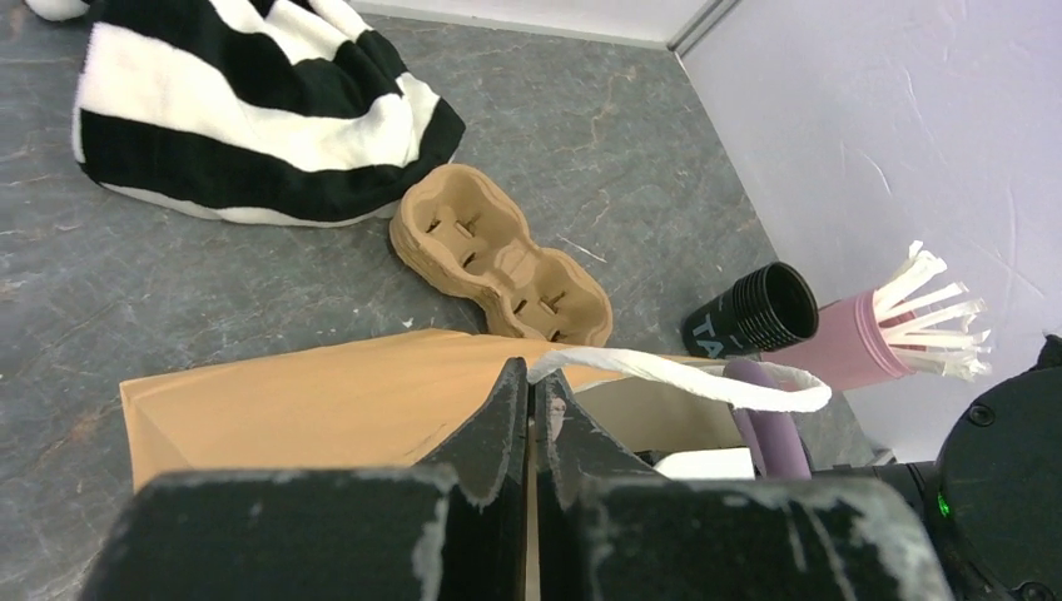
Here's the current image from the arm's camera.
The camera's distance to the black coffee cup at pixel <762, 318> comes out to 55.5 centimeters.
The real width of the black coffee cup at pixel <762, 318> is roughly 7.7 centimeters.
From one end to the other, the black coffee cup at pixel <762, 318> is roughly 14.6 centimeters.
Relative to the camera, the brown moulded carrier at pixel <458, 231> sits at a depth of 50.5 centimeters.
